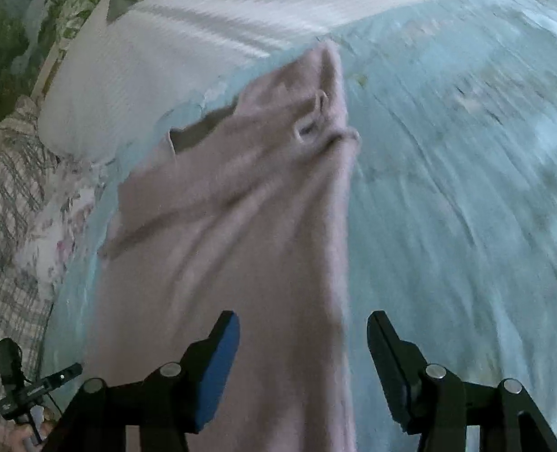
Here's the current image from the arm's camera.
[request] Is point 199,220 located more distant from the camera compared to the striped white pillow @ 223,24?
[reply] no
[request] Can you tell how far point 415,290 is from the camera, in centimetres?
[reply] Estimated at 14.1 cm.
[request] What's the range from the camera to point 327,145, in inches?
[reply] I'd estimate 9.3 in.
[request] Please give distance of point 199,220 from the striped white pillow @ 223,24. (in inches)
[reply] Estimated: 15.6 in.
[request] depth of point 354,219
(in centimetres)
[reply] Depth: 19.8 cm.
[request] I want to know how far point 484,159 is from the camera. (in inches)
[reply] The camera is 6.1 in from point 484,159.
